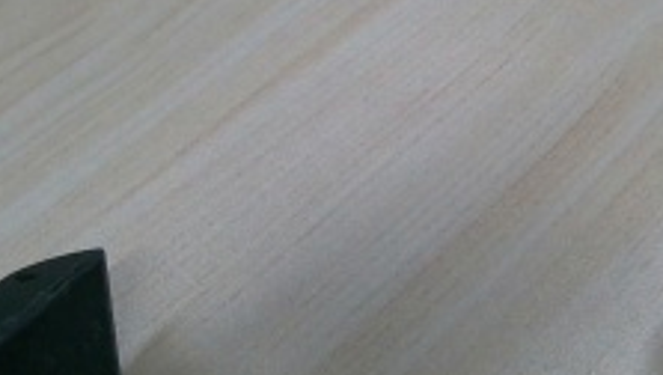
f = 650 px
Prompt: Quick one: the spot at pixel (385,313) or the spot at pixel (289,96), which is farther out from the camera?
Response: spot at pixel (289,96)

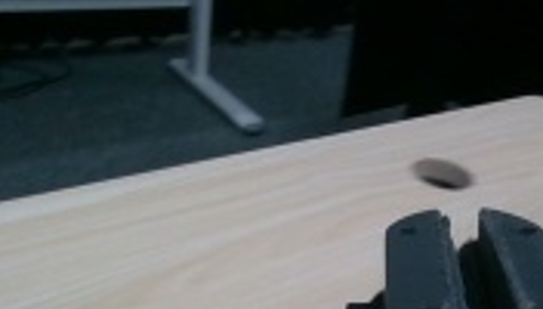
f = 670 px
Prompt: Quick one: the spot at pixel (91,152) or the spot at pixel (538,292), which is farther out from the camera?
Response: spot at pixel (91,152)

